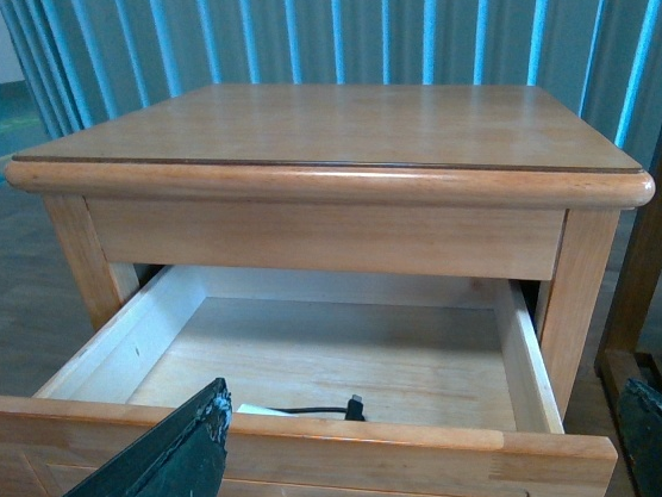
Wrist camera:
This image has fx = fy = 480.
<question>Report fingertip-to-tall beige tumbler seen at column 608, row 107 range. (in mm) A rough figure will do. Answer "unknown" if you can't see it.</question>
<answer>unknown</answer>
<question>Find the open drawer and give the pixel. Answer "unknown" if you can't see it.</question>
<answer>column 353, row 436</answer>
